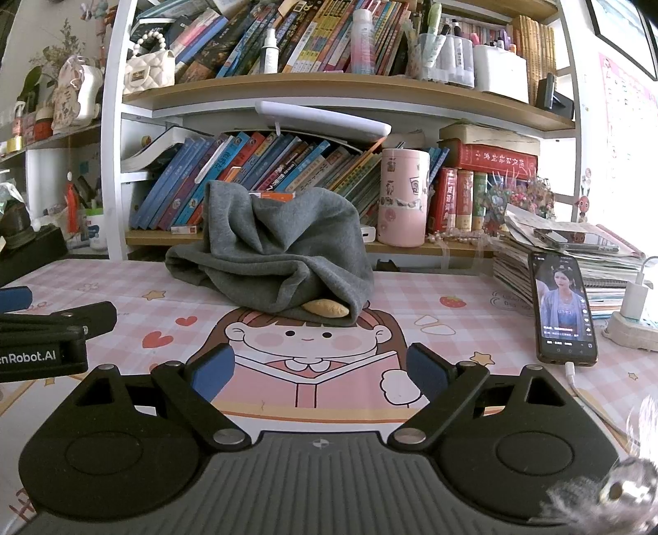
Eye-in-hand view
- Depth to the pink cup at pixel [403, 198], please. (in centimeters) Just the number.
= 47.5
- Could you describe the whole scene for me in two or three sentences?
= A desk is covered with a pink and white checked mat printed with a cartoon girl, and a crumpled grey cloth lies on it near the shelves. Behind it, white-framed shelves with wooden boards hold rows of books, a pink tumbler and small decorations. A black gripper fills the foreground, and a charging phone stands on the right near a stack of papers.
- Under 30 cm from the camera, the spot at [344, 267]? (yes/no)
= No.
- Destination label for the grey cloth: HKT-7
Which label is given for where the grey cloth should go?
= HKT-7
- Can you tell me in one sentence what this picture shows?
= A black robotic gripper faces a desk with a pink checked cartoon mat, a crumpled grey cloth, a phone and shelves full of books.
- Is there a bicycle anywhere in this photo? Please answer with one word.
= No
